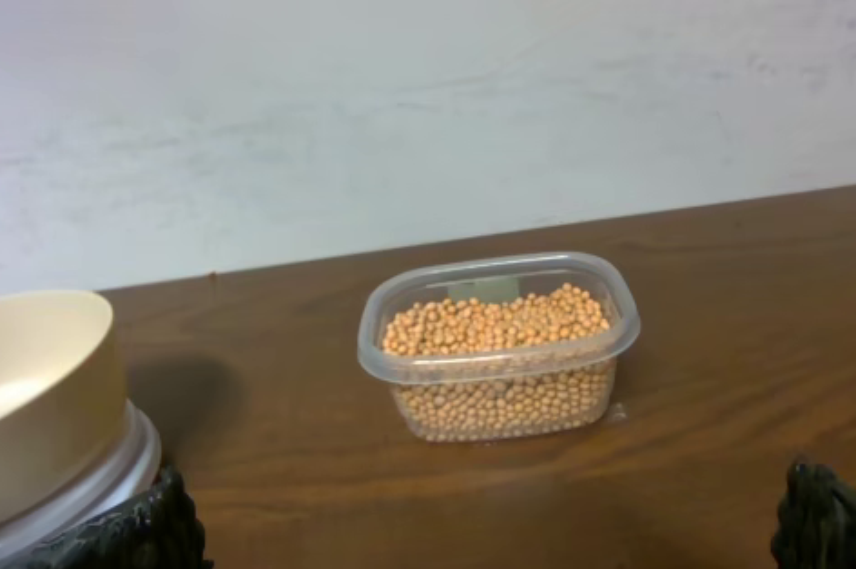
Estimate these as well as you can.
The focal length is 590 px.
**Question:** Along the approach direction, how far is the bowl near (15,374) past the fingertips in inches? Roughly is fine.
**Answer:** around 10 inches

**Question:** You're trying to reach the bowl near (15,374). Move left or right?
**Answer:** left

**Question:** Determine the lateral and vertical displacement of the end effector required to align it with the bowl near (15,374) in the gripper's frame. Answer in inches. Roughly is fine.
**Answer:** left 12 inches, down 4 inches

